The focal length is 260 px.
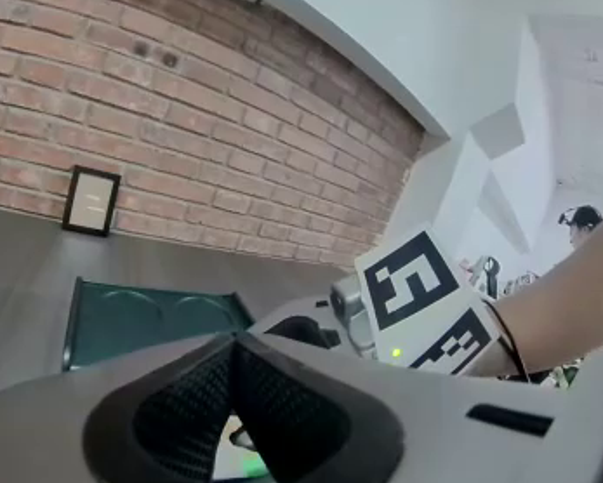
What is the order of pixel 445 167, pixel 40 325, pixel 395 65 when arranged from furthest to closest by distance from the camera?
pixel 445 167, pixel 395 65, pixel 40 325

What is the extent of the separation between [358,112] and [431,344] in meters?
0.88

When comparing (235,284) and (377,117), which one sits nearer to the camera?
(235,284)

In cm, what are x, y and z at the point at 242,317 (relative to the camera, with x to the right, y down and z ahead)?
(-8.6, 11.7, 39.2)

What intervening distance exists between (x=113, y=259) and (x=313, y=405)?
54.7cm

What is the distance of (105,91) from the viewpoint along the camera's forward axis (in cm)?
39.6

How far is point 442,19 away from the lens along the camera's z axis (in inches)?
28.95

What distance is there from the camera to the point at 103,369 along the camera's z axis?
2.65 inches

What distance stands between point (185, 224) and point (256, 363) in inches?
25.02

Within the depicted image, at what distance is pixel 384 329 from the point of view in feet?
0.51

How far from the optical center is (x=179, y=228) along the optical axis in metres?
0.65

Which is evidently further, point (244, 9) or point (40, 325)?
point (244, 9)

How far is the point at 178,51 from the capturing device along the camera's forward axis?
17.73 inches

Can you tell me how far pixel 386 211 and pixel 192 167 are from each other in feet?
2.87

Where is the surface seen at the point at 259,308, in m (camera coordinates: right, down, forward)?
(-0.089, 0.152, 0.587)

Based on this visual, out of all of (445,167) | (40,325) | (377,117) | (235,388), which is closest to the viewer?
(235,388)

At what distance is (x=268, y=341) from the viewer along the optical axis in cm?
11.2

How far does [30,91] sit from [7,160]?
168 mm

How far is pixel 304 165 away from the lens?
81.2 cm

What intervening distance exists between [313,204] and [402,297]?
761mm

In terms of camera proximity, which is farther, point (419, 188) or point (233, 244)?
point (419, 188)

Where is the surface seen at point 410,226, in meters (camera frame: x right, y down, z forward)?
(0.471, -0.055, 1.141)

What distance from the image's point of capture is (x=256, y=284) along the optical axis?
67.9cm
